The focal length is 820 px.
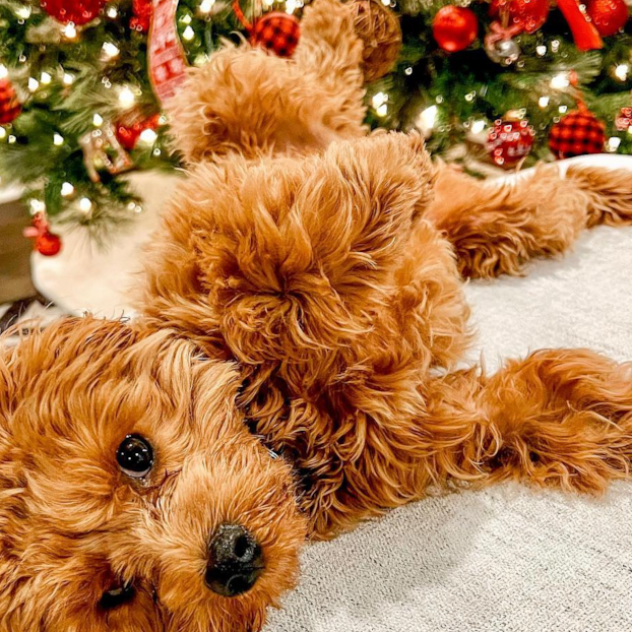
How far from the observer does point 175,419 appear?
0.77 metres

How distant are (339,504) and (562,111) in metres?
1.81

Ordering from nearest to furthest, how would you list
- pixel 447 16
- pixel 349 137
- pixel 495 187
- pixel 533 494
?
pixel 533 494 < pixel 349 137 < pixel 495 187 < pixel 447 16

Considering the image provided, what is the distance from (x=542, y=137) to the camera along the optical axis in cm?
242

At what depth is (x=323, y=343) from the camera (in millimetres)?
841

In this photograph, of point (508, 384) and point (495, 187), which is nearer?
point (508, 384)

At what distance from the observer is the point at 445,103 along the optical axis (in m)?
2.27

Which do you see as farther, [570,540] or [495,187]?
[495,187]

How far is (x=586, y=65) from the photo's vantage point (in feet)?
7.17

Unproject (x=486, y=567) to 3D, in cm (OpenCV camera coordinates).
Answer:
(17, 25, 82)

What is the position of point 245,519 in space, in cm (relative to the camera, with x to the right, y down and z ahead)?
(-6, 18, 71)

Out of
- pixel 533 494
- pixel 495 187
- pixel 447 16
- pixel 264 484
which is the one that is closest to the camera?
pixel 264 484

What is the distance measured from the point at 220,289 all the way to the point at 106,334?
0.13 metres

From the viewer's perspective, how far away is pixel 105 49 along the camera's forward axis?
2.20 m

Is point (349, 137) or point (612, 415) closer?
point (612, 415)

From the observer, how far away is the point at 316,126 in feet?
3.76

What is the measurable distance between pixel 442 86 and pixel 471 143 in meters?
0.31

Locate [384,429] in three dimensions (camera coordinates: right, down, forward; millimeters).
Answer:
(71, 120, 868)

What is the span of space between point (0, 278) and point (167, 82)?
1602mm

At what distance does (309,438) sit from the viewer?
0.87m

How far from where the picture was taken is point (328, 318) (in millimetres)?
836

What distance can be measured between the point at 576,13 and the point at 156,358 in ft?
5.50

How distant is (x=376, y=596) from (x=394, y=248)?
36cm
